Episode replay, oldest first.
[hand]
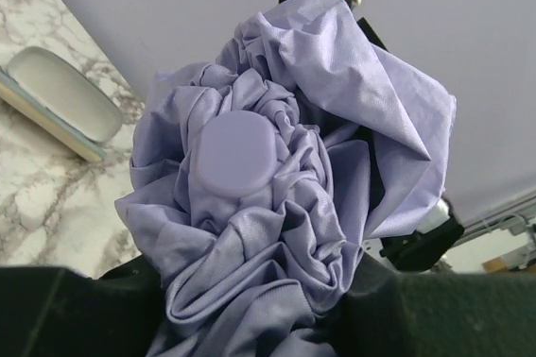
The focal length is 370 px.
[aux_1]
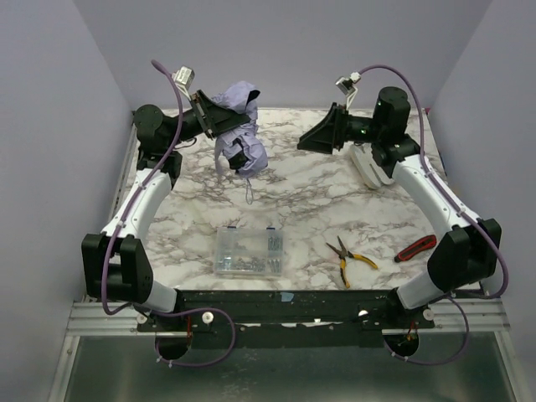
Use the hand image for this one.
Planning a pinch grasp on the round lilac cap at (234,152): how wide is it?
0.018 m

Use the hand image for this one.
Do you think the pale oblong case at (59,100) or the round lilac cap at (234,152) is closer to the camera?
the round lilac cap

